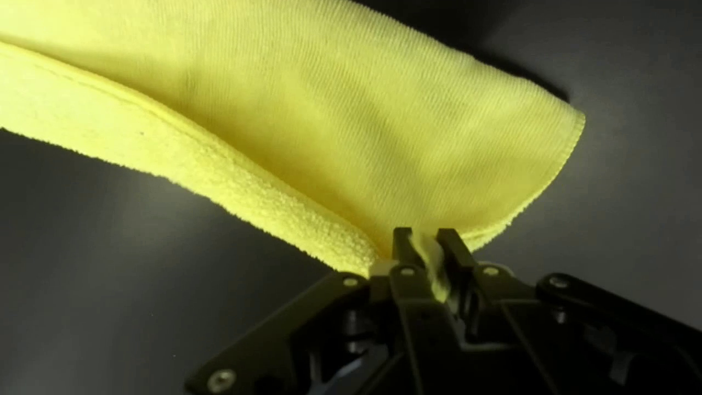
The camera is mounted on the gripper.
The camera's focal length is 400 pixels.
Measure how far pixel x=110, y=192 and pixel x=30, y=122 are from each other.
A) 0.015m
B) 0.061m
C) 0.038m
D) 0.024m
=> B) 0.061m
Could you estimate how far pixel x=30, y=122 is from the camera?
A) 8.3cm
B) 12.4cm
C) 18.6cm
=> C) 18.6cm
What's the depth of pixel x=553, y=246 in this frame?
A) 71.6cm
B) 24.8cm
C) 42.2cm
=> B) 24.8cm
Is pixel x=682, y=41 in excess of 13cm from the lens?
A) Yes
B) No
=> A) Yes
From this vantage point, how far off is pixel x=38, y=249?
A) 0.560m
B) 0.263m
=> B) 0.263m
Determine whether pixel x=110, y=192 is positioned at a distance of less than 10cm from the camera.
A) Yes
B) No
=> B) No
